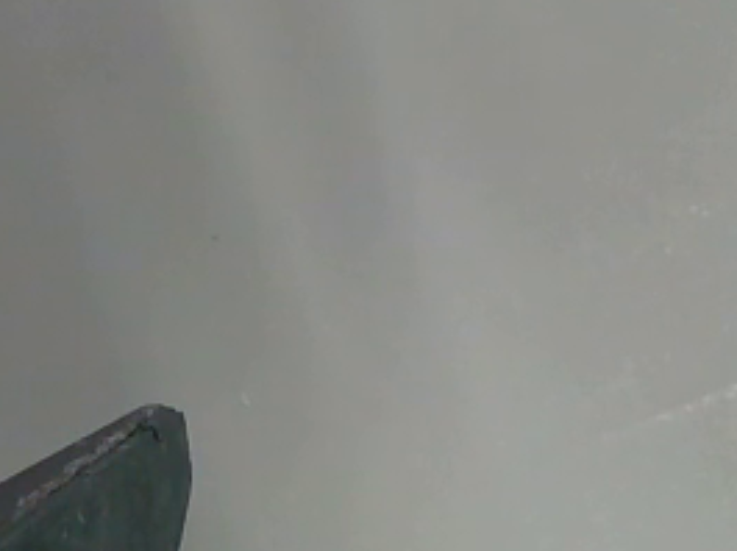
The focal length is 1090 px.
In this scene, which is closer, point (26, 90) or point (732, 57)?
point (26, 90)

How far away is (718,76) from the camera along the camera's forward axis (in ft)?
1.129

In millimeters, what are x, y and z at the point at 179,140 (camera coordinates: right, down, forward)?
(-53, -39, 320)

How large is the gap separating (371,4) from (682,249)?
12.6 centimetres

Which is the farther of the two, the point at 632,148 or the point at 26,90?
the point at 632,148

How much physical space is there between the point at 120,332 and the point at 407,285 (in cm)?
8.5

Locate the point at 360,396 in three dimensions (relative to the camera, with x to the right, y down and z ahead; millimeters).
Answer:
(-2, 37, 333)

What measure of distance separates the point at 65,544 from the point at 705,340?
27.6cm

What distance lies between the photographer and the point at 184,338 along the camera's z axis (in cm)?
32.4

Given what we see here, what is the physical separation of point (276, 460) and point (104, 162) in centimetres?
10.0

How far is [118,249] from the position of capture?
32.0 centimetres

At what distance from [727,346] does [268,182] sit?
0.158m

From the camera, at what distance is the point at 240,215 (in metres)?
0.324

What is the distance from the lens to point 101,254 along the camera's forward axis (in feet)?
1.047

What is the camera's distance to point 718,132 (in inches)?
13.60

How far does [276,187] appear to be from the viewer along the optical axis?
325mm

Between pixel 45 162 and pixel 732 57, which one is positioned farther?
pixel 732 57

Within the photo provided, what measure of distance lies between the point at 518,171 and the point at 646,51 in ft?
0.188

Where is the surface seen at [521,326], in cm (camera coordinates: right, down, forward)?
(4.8, 1.6, 33.9)

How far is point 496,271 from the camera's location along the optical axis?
0.337m

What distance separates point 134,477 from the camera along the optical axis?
0.132 meters
